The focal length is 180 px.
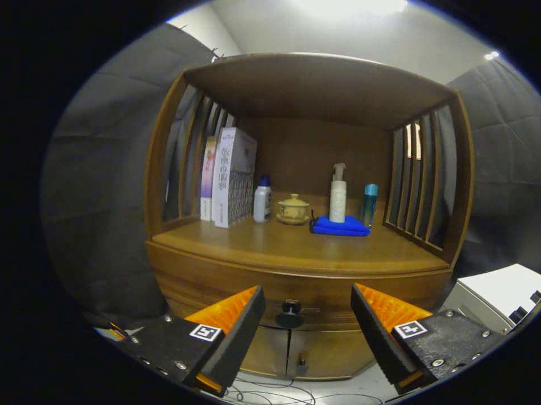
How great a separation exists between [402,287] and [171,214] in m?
0.451

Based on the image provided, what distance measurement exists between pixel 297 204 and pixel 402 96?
387 millimetres

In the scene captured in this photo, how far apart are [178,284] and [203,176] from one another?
0.939 ft

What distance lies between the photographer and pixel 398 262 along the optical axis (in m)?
0.226

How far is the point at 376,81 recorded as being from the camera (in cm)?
22.6

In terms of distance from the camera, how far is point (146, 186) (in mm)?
261

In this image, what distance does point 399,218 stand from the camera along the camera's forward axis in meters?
0.406

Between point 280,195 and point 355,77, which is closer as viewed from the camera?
point 355,77

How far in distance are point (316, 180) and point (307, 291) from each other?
0.403 metres

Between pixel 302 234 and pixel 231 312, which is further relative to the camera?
pixel 302 234

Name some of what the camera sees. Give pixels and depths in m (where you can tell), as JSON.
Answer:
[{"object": "white pump bottle", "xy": [338, 193], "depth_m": 0.459}, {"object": "cabinet", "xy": [303, 349]}, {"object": "folded blue cloth", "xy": [340, 226], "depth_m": 0.392}, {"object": "white box", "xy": [494, 298]}, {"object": "lidded yellow cup", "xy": [292, 209], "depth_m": 0.447}, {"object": "slim blue bottle", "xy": [369, 204], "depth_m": 0.432}]

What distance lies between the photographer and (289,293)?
0.229m

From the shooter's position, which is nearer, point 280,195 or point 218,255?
point 218,255

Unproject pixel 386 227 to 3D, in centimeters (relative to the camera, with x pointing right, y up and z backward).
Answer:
(34.0, -8.5, -46.5)

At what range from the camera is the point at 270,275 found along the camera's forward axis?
0.231 metres

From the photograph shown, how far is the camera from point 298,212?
450mm

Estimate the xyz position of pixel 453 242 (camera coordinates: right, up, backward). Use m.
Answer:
(0.297, -0.074, -0.182)

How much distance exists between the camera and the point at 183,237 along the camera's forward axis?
319mm
